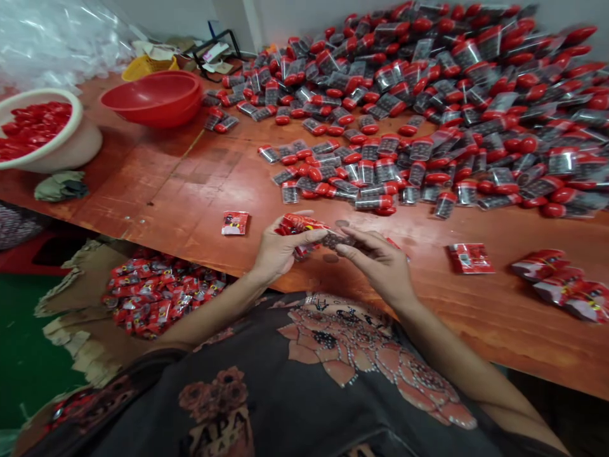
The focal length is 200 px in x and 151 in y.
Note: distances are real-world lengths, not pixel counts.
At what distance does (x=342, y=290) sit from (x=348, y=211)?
0.701 ft

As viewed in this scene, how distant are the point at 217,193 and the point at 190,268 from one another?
0.396 meters

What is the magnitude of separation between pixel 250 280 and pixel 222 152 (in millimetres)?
465

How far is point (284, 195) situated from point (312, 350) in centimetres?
37.7

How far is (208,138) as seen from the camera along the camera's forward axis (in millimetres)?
541

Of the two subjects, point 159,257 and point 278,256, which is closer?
point 278,256

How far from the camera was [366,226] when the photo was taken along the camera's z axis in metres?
0.438

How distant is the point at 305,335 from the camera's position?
0.192m

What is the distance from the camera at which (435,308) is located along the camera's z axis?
386 millimetres

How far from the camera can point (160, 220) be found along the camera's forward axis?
46.5cm

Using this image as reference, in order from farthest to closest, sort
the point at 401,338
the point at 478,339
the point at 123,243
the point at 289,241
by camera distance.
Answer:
the point at 123,243
the point at 478,339
the point at 401,338
the point at 289,241

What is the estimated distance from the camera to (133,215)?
47.0 centimetres

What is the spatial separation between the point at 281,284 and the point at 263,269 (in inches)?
5.97

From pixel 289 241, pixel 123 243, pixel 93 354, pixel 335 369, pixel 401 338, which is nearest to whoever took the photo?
pixel 335 369

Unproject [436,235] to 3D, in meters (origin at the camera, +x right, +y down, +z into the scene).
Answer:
(0.258, 0.018, 0.423)

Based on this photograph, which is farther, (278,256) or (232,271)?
(232,271)

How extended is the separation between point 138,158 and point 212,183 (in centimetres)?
26.8

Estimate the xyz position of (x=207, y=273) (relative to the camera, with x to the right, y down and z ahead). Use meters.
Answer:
(-0.293, 0.179, 0.569)

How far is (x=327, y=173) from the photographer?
17.51 inches

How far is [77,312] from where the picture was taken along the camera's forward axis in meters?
0.530

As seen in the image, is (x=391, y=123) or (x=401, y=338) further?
(x=391, y=123)

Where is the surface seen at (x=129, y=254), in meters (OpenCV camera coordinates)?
(-0.618, 0.120, 0.644)

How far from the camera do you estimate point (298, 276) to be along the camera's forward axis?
1.313 feet
